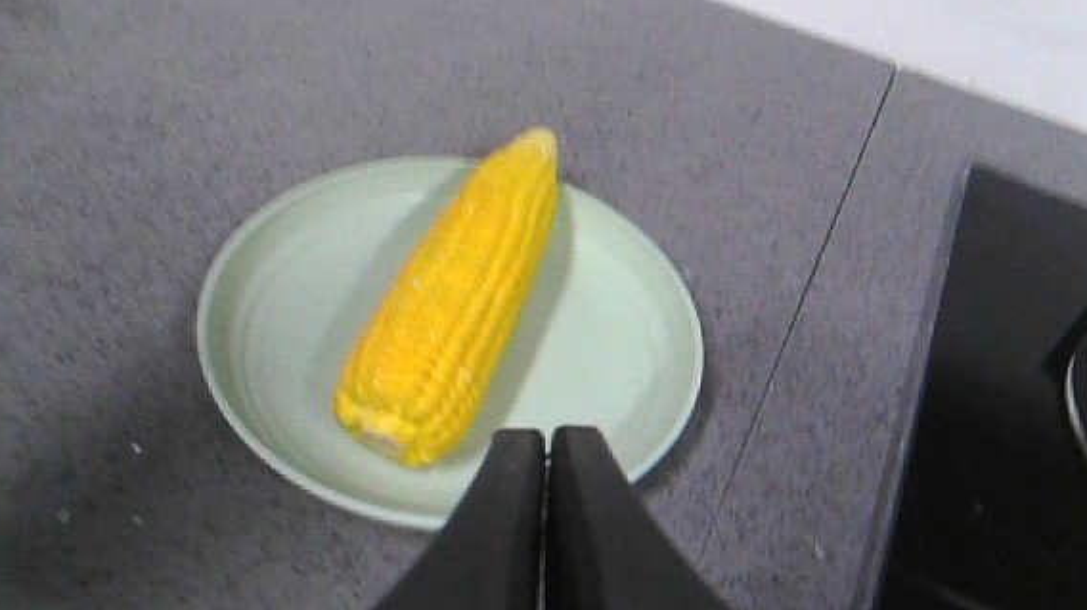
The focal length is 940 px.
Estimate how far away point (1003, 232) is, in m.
0.510
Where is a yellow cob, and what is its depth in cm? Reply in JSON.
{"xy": [421, 366], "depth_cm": 32.4}
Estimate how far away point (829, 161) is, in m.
0.543
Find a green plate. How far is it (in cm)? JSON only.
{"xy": [609, 348], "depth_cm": 39.7}
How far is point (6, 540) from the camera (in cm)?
30.2
